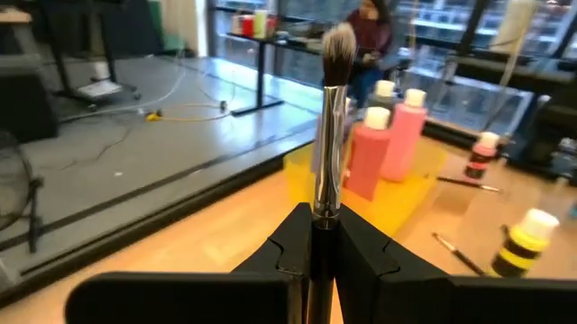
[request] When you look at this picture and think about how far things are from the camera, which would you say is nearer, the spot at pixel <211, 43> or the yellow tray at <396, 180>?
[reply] The yellow tray at <396, 180>.
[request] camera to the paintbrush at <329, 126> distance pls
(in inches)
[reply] About 3.2 inches.
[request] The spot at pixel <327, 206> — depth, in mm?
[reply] About 87 millimetres.
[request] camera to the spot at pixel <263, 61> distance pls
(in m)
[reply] About 2.957 metres.
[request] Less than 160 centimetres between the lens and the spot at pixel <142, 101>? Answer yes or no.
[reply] No.
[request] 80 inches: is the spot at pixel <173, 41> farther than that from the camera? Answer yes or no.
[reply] Yes.
